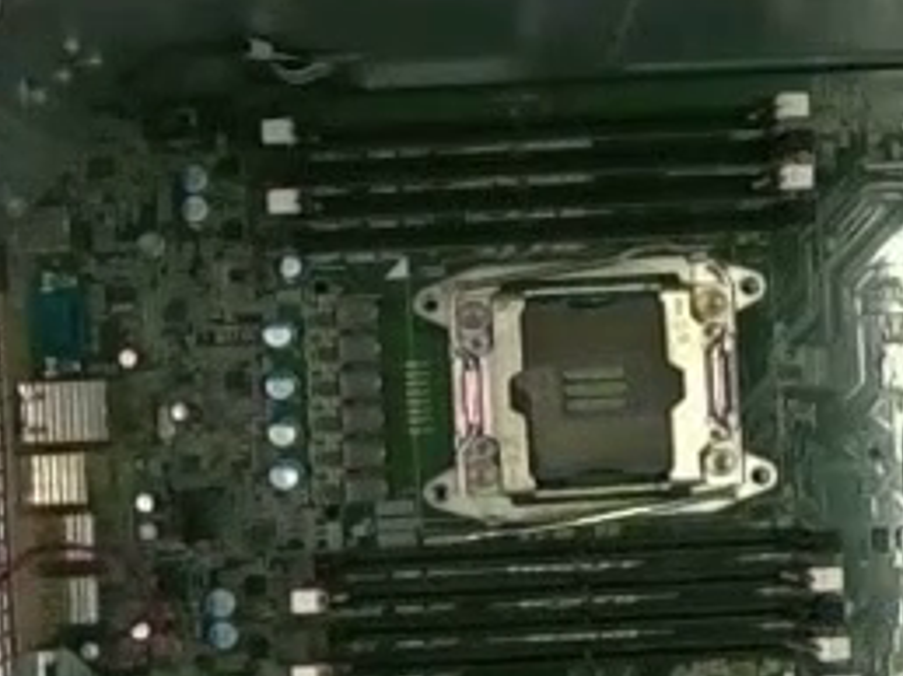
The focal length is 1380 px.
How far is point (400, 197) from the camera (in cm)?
40.6
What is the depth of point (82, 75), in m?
0.353
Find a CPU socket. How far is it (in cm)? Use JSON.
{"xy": [596, 373], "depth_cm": 40.5}
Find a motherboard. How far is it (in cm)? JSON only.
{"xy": [463, 422], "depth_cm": 40.5}
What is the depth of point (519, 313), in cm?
40.2
